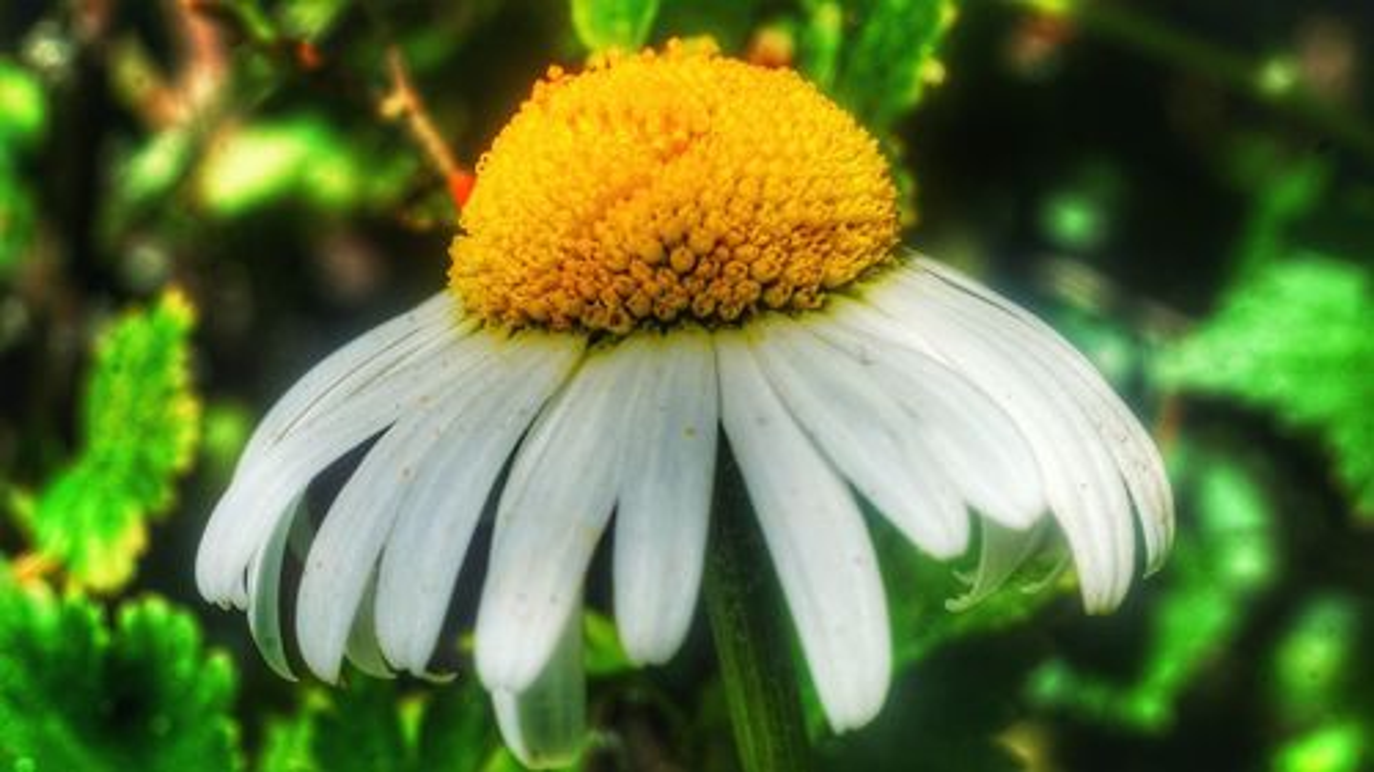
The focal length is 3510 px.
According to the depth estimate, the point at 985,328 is 121 millimetres from the camera.
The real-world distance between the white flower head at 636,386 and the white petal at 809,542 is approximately 10 millimetres.
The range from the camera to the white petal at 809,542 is 109 millimetres.
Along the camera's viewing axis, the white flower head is 116 millimetres out.
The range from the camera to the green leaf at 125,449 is 151 millimetres.
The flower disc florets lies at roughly 119 millimetres from the camera.
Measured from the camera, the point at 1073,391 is 119 millimetres away.
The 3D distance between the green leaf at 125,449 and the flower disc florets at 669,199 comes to 41 millimetres.
